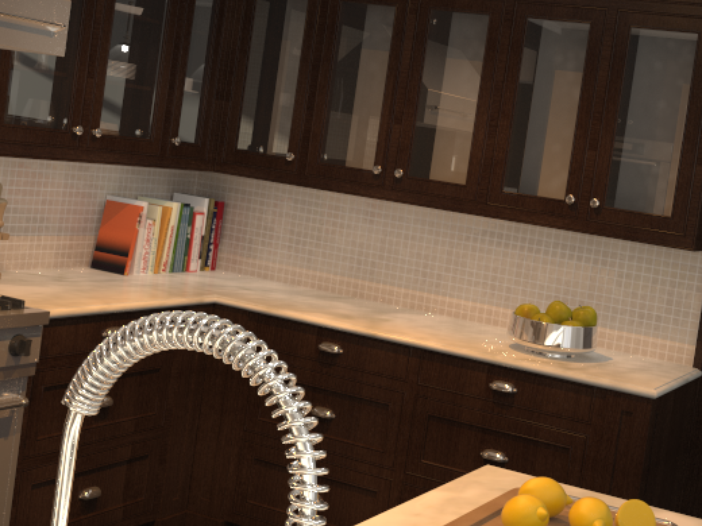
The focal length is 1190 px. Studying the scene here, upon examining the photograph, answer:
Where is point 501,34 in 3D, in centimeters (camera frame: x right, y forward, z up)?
(54, 424, 83)

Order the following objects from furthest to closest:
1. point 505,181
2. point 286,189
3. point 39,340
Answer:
point 286,189 > point 505,181 > point 39,340

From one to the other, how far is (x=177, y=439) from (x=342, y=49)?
5.17 feet

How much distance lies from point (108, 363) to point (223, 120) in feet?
13.6

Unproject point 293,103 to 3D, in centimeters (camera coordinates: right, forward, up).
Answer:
(-22, 468, 63)

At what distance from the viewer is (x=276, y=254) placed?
5.09 metres

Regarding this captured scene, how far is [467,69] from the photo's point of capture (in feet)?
14.1

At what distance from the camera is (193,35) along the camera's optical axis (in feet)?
15.2

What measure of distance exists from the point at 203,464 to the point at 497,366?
1250 mm

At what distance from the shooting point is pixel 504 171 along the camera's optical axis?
4.25 meters

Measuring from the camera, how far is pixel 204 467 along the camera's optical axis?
179 inches

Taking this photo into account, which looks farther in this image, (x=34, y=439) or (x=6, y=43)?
(x=34, y=439)

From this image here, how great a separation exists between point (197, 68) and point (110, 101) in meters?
0.49

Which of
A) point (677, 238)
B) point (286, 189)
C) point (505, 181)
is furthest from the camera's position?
point (286, 189)

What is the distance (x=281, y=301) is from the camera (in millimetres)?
4542

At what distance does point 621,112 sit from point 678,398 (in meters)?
1.00

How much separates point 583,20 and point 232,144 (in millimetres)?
1523

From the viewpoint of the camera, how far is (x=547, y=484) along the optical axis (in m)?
2.11

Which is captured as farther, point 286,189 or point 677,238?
point 286,189

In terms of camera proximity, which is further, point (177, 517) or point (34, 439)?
point (177, 517)

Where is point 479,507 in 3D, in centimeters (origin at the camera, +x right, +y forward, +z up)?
(23, 215, -44)

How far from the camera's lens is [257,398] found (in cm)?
443

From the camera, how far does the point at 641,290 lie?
14.1 feet
